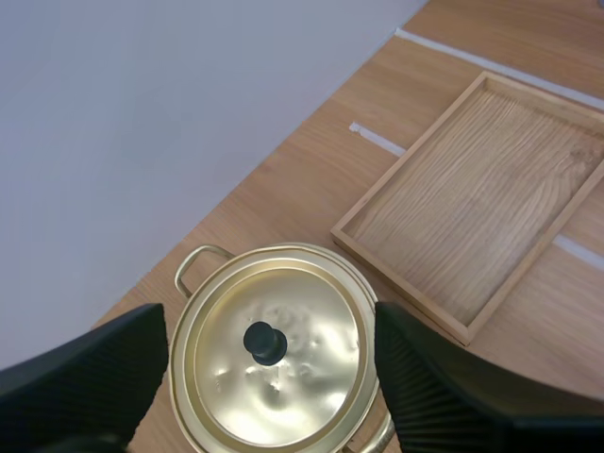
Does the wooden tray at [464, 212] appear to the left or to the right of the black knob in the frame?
right
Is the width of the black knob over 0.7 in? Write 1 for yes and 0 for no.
1
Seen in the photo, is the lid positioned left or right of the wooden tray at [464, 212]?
left
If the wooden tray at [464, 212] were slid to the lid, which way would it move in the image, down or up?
down
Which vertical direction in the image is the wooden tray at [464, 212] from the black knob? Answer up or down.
up
